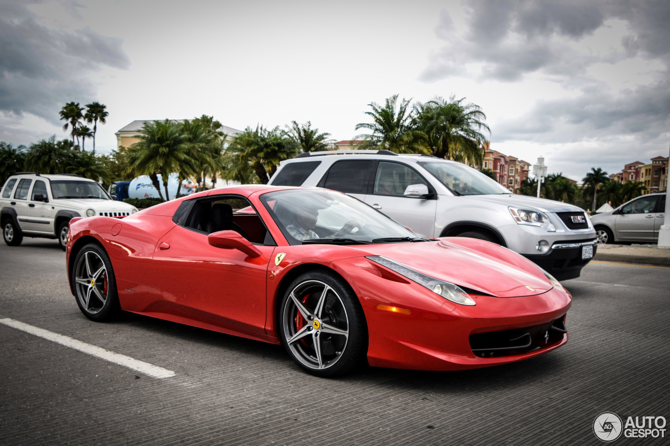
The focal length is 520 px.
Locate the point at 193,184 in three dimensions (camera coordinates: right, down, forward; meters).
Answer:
(-12.14, -3.29, 44.84)

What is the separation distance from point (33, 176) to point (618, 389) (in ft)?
44.8

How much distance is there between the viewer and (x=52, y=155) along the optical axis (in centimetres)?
4303

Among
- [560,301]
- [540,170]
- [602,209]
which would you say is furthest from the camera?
[540,170]

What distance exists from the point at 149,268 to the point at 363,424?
8.03 feet

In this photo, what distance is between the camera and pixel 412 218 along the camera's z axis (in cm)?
702

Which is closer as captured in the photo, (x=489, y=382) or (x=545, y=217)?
(x=489, y=382)

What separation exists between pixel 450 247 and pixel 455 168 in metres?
3.79

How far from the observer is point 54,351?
383 centimetres

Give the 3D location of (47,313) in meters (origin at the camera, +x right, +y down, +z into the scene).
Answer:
(-2.79, 0.88, 5.06)

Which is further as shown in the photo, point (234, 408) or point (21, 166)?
point (21, 166)

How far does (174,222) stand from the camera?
4375 millimetres

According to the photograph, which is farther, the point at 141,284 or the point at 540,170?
the point at 540,170

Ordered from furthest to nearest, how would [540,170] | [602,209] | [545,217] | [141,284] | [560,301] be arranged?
[540,170]
[602,209]
[545,217]
[141,284]
[560,301]

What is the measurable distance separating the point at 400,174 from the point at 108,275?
4.16 metres

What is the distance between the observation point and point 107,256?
4.66 meters

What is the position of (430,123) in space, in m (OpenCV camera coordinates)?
(6.18, -6.50, 33.91)

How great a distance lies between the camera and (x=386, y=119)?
33281 mm

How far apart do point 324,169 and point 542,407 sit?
5.59 m

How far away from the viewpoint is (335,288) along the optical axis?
10.4 ft

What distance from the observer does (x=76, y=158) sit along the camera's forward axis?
45.8 metres

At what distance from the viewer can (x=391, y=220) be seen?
177 inches

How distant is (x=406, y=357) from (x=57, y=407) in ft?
6.31
